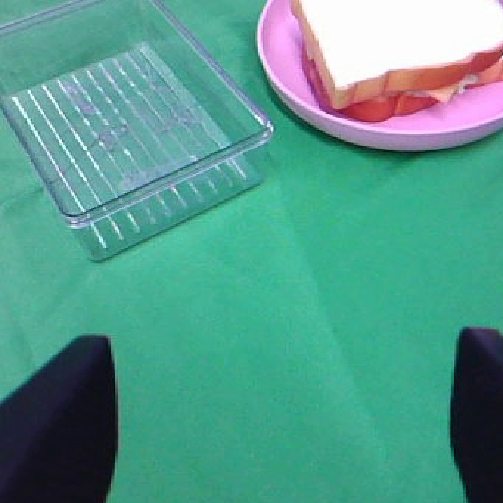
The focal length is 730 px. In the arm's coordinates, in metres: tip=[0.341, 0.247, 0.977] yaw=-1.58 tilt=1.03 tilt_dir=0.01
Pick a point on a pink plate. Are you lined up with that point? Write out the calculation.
Pink plate: at (481, 109)
Going straight down, the gripper lands: below the picture
Error right in the picture ≈ 0.139 m
Error up in the picture ≈ 0.308 m
Picture right, in the arm's axes = (cos(yaw), sin(yaw)) = (cos(-1.58), sin(-1.58)) = (-0.009, -1.000)
Picture up, in the arm's axes = (-sin(yaw), cos(yaw)) = (1.000, -0.009)
Move = error right · picture right + error up · picture up = 0.139 · (-0.009, -1.000) + 0.308 · (1.000, -0.009) = (0.307, -0.142) m
Goal = tip + move = (0.341, 0.247) + (0.307, -0.142) = (0.648, 0.105) m
Length of the move = √(0.307² + (-0.142)²) = 0.338 m
Lined up (within 0.02 m)? 0.338 ≥ 0.02, so no
